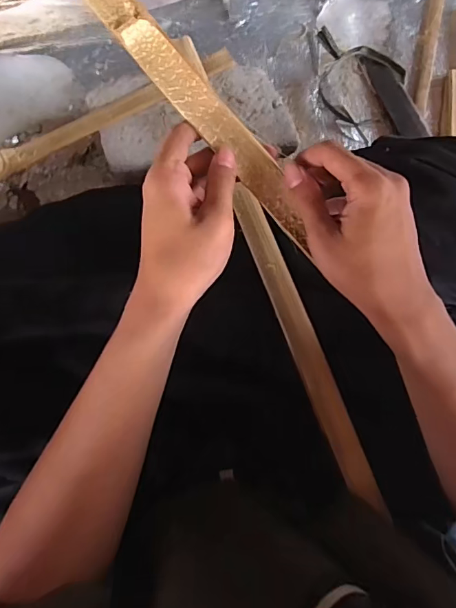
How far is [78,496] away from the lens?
0.330 meters

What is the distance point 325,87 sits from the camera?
1.895 ft

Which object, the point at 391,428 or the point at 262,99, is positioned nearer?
the point at 391,428

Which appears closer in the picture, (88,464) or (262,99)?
(88,464)

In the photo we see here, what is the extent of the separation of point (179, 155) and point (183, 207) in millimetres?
40

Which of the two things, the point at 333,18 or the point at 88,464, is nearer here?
the point at 88,464

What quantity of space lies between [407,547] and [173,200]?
0.268 metres

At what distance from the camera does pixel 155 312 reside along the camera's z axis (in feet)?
0.990

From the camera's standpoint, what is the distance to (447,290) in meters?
0.378

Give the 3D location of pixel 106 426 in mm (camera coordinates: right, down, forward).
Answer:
(-80, 74, 322)

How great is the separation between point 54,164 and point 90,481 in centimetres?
41.0

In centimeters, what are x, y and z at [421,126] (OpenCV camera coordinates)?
(26.2, -24.5, 56.5)

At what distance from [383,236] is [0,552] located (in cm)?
32.5

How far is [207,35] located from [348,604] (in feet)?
2.045

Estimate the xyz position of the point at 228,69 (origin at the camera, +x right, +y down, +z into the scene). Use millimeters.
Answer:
(1, -280, 484)

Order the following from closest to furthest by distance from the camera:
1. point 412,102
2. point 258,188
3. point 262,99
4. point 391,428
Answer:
point 258,188 → point 391,428 → point 262,99 → point 412,102

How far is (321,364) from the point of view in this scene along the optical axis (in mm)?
428

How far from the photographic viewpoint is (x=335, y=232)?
11.84 inches

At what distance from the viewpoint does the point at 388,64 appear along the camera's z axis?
57.3cm

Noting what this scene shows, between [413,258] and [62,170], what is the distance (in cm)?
46.4

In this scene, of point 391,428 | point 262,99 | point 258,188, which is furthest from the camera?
point 262,99

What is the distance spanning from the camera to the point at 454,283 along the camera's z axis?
375mm

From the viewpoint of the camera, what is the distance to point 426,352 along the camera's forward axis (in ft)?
0.999
